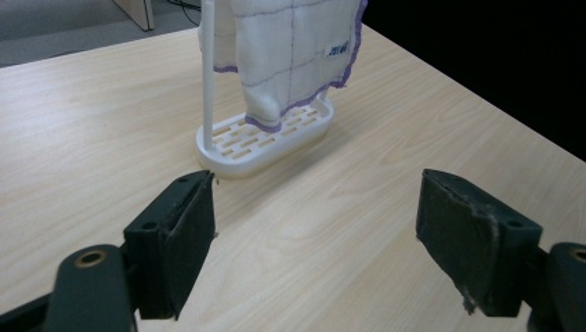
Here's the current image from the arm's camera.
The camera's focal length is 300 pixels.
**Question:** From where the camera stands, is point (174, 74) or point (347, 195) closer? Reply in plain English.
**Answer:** Point (347, 195) is closest.

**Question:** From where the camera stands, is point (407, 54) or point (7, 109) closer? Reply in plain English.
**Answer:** Point (7, 109) is closest.

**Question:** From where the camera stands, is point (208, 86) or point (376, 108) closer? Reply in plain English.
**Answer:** Point (208, 86) is closest.

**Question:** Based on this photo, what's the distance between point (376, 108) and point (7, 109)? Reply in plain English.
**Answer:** I'd say 41.2 centimeters.

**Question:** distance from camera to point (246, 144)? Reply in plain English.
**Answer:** 30.8 centimeters or so.

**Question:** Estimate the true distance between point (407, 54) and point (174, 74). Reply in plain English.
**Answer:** Best guess: 39.6 centimeters.

